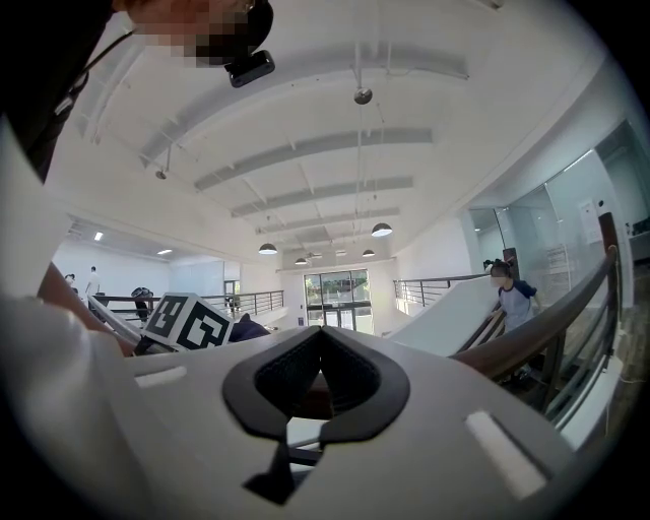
The distance from the camera to the spot at <246, 293> is 4.08 m.
The direct distance between the spot at <225, 211> and the spot at <405, 252> works out to 4.90 m.
Seen from the camera, the spot at <225, 211> lies at a depth of 3.30 m.
The spot at <269, 303> and the spot at <220, 179> differ in depth, and the closer of them is the spot at <220, 179>.
Given the spot at <225, 146> and the spot at <405, 252>, the farther one from the lens is the spot at <405, 252>.
